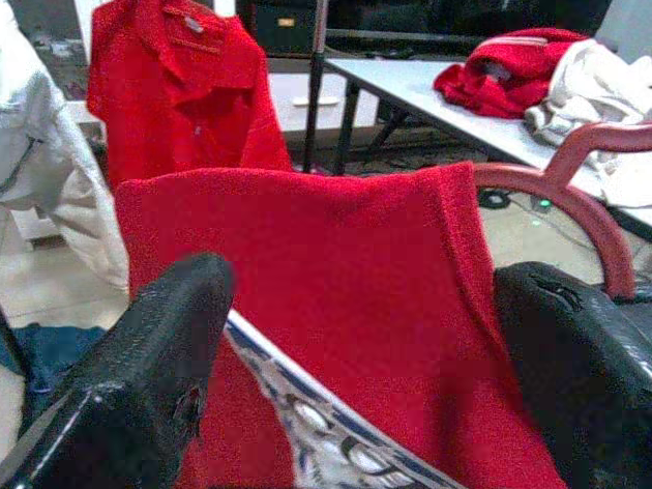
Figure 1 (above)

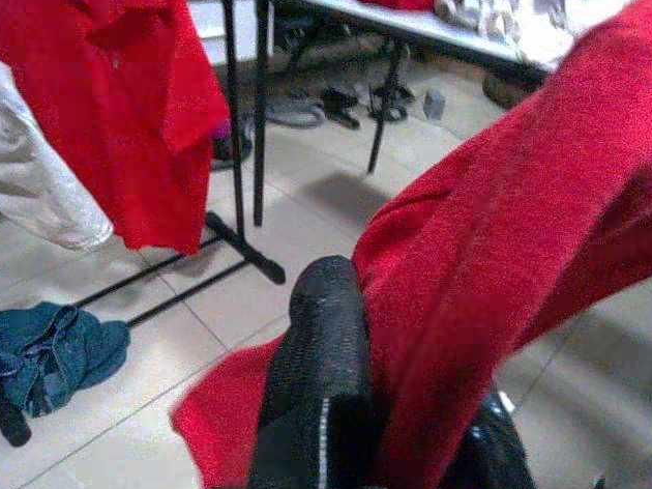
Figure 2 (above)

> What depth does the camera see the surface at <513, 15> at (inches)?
26.8
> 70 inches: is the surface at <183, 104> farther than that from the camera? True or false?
false
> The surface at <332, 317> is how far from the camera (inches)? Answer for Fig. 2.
2.5
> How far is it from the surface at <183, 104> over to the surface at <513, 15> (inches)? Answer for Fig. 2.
22.9
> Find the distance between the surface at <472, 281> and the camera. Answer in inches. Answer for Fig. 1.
5.0
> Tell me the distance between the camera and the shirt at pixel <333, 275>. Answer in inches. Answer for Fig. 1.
6.2
